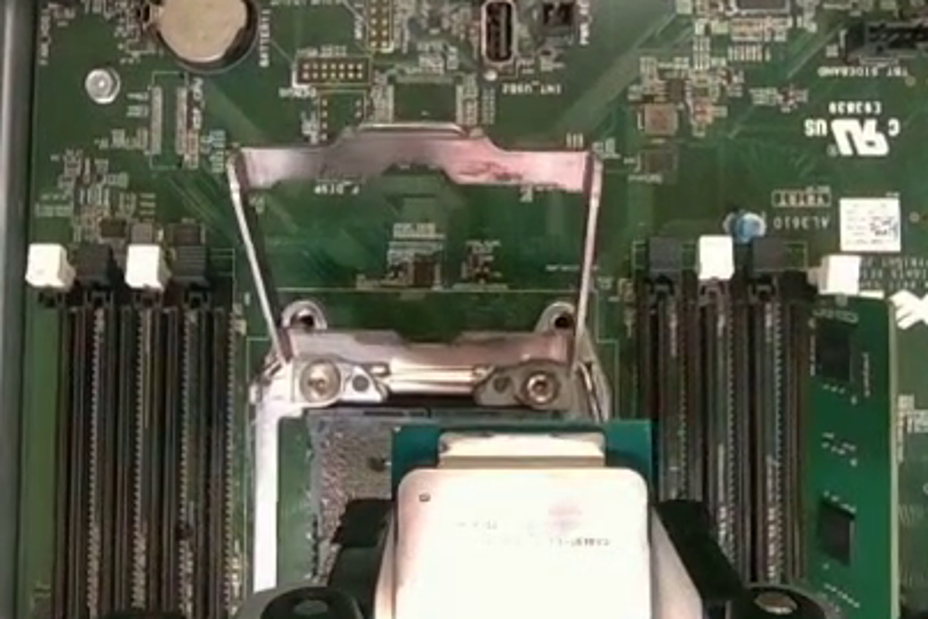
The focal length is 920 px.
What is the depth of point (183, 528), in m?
0.195
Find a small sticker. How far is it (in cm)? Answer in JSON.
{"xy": [864, 219], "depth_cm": 19.6}
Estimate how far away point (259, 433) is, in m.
0.195
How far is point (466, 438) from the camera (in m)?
0.159
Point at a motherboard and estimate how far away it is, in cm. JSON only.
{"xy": [749, 81], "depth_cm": 19.9}
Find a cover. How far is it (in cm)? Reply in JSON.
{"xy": [420, 162], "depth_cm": 20.0}
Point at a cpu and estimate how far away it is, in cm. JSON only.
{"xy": [514, 585], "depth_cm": 15.1}
